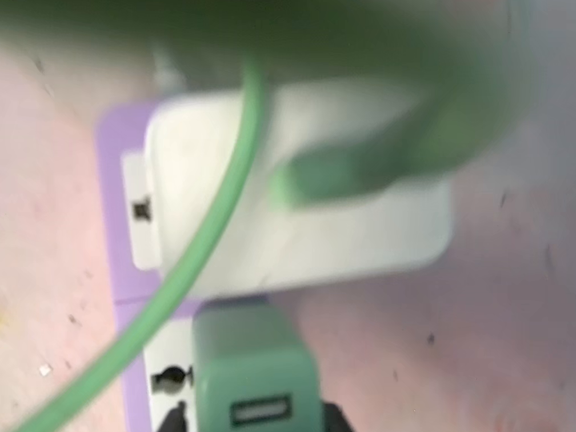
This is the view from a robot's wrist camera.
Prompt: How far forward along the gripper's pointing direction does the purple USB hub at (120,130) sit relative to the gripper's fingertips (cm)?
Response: 8.3 centimeters

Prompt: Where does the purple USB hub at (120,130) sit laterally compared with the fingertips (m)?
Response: 0.049 meters left

